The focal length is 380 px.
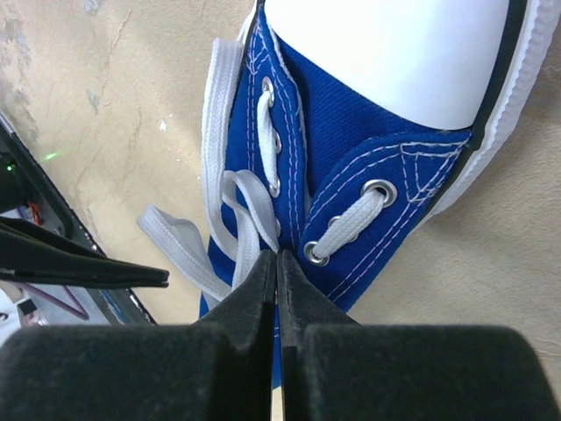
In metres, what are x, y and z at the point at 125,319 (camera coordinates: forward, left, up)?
(0.438, 0.180, -0.127)

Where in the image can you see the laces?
(248, 210)

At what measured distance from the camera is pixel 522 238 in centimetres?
12.7

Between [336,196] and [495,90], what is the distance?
0.157ft

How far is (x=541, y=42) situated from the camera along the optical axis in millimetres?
83

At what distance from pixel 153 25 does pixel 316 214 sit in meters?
0.153

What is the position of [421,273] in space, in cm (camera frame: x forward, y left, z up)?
(15.9, -5.9, -2.6)

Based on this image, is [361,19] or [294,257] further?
[294,257]

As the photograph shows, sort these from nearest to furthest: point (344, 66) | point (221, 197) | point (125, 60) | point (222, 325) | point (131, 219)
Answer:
point (222, 325) < point (344, 66) < point (221, 197) < point (125, 60) < point (131, 219)

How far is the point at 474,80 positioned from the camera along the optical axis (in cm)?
8.5

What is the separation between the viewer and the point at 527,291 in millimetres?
133

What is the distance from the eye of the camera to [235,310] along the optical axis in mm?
86

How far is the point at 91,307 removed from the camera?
50.3 cm

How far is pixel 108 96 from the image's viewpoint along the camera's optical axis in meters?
0.266

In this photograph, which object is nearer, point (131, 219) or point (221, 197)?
point (221, 197)

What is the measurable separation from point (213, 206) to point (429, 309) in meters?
0.103

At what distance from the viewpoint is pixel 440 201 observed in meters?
0.112

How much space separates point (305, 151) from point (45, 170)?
405mm
